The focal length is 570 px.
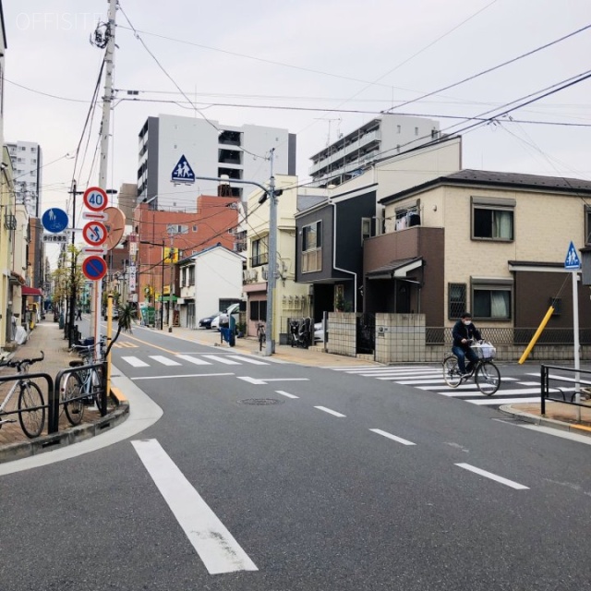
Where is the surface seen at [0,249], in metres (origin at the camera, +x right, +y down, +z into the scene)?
(-10.63, -1.65, 20.61)

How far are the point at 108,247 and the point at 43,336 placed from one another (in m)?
28.6

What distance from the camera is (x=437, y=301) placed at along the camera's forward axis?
74.6ft

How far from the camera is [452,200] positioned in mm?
23016

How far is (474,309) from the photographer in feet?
76.4

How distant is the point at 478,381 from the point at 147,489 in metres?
9.91

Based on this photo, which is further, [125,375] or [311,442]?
[125,375]

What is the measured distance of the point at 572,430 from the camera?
9.50 metres

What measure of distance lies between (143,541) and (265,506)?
4.10 feet

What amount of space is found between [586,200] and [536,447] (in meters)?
20.0

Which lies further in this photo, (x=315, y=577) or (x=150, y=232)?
(x=150, y=232)

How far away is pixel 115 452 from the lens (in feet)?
24.7

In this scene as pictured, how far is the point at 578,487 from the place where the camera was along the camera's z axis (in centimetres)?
622

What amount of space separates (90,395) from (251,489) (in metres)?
4.39

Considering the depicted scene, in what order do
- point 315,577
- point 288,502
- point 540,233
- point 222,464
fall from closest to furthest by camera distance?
point 315,577 → point 288,502 → point 222,464 → point 540,233

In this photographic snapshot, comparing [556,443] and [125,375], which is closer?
[556,443]

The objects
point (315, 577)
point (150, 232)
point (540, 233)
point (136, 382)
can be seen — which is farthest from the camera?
point (150, 232)

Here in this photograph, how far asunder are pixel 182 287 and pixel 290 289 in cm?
2943

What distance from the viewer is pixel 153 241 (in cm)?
7800

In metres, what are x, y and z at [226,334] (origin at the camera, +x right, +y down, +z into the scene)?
(-3.72, 2.12, 30.94)

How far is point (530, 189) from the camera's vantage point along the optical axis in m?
23.9

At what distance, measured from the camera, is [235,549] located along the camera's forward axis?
4.30 metres

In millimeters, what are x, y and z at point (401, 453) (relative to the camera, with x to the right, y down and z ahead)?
(1382, 2070, 7477)
